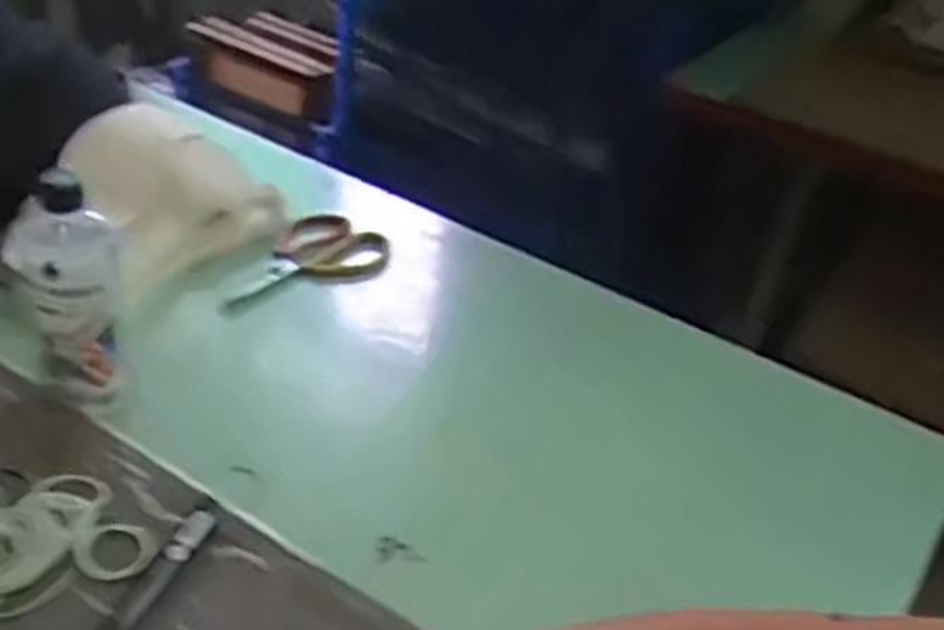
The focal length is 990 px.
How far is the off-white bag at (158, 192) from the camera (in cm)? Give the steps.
Edges: (119, 269), (279, 192)
True span ≈ 16.6 cm
Apparent span = √((279 − 119)² + (269 − 192)²) = 178 px
Depth = focal length × true span ÷ apparent span = 990 × 16.6 ÷ 178 = 92.3 cm
